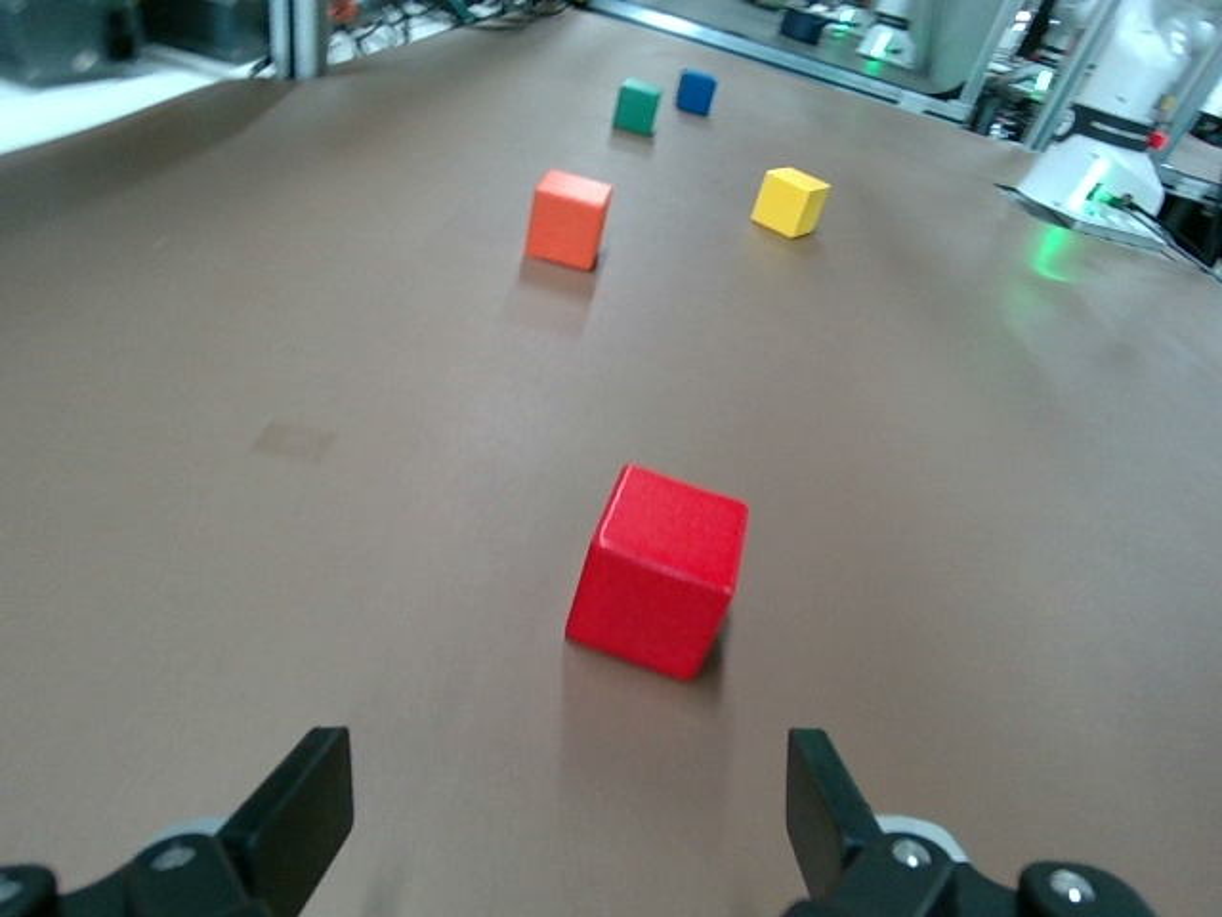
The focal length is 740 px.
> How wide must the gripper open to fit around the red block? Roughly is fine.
50mm
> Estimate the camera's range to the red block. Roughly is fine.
242mm
